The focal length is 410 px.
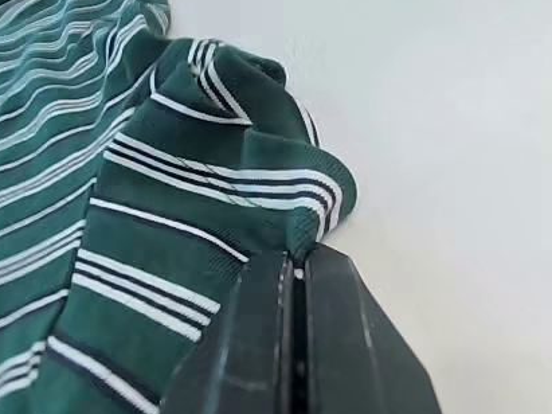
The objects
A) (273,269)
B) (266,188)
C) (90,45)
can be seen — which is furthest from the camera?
(90,45)

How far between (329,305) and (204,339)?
0.022 m

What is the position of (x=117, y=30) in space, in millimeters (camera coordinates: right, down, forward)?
(-76, -84, 207)

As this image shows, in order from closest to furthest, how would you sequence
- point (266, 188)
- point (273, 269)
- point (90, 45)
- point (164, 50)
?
point (273, 269)
point (266, 188)
point (164, 50)
point (90, 45)

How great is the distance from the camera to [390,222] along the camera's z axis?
10.0 centimetres

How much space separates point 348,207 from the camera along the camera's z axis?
10.3 centimetres

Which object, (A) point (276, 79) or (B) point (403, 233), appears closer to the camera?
(B) point (403, 233)

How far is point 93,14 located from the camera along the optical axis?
0.239 meters

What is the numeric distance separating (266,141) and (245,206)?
0.020 m

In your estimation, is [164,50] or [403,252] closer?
[403,252]

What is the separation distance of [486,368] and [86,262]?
0.105 meters

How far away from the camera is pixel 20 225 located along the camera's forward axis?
0.155 meters

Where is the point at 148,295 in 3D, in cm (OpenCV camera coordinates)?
(-3.2, 2.2, 10.3)

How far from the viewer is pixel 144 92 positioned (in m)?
0.160

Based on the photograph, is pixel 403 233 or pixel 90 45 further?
pixel 90 45

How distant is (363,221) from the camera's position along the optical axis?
0.101 metres

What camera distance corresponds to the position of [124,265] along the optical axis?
0.110m

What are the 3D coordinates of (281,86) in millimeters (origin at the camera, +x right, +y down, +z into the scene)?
(2, -37, 129)

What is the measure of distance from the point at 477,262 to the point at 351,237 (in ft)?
0.096

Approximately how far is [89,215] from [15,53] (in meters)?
0.188

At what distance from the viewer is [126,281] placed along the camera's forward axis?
107 millimetres

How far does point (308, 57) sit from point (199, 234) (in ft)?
0.233

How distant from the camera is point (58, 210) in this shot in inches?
5.84
